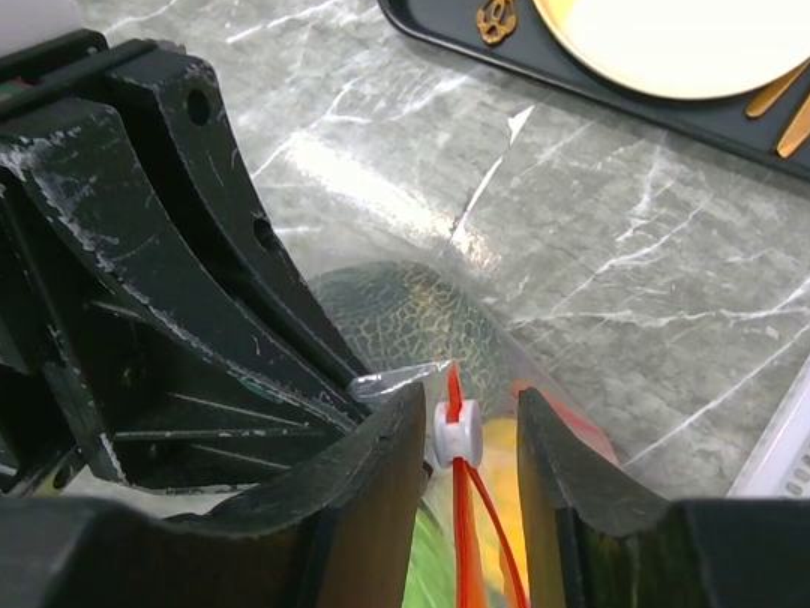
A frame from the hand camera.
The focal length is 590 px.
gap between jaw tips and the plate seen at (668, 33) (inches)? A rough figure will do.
12 in
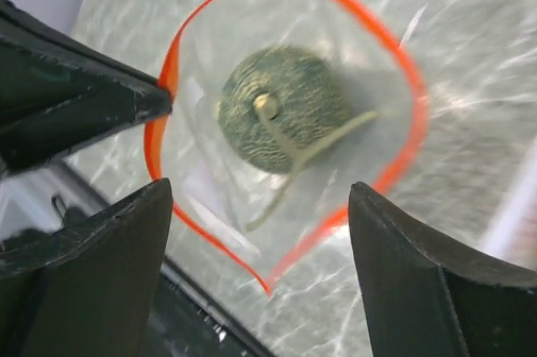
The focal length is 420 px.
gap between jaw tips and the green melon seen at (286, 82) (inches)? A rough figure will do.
9 in
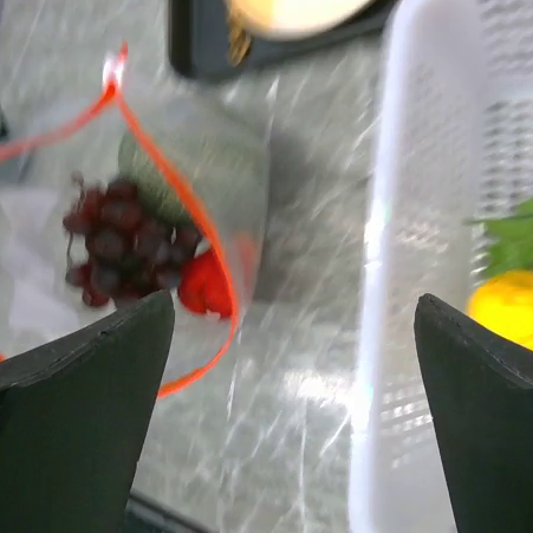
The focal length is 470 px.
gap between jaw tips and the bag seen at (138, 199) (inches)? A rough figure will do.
8 in
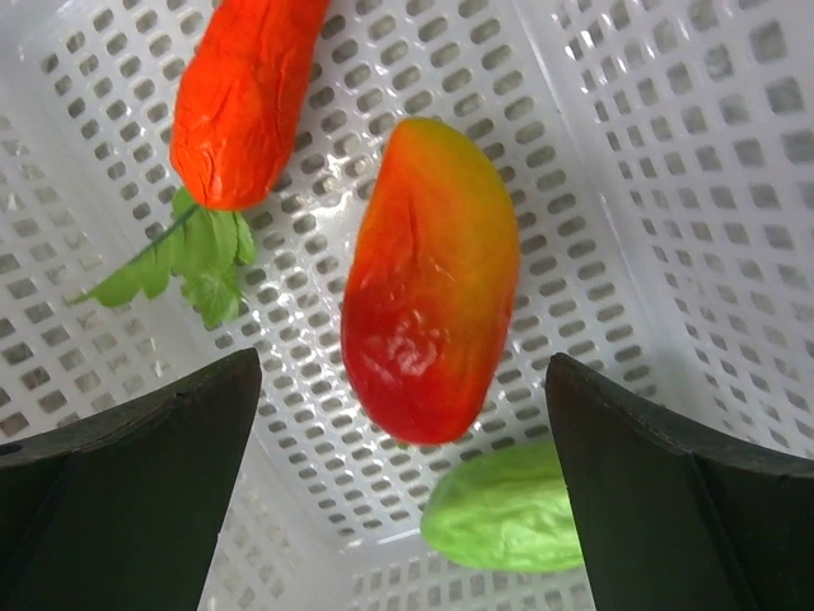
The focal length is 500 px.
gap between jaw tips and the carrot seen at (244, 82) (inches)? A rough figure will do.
4 in
